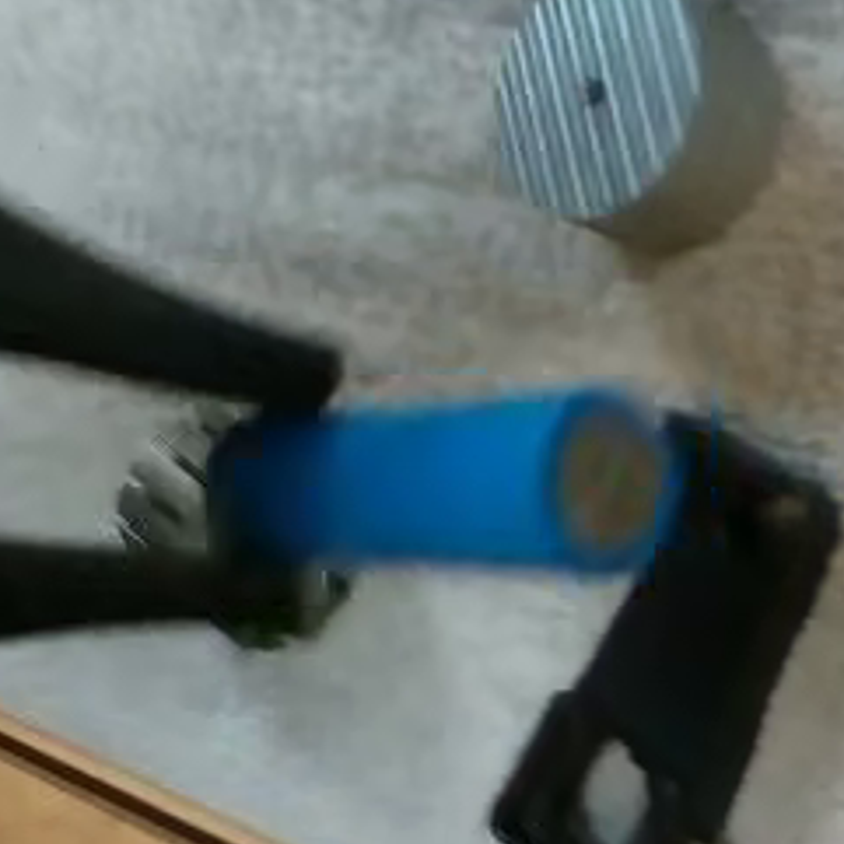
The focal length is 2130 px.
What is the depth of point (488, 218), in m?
0.457
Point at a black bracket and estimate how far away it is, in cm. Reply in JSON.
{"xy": [691, 656], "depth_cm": 40.1}
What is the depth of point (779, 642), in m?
0.398
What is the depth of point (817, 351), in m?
0.403
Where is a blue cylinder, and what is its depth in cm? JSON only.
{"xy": [558, 481], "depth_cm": 19.9}
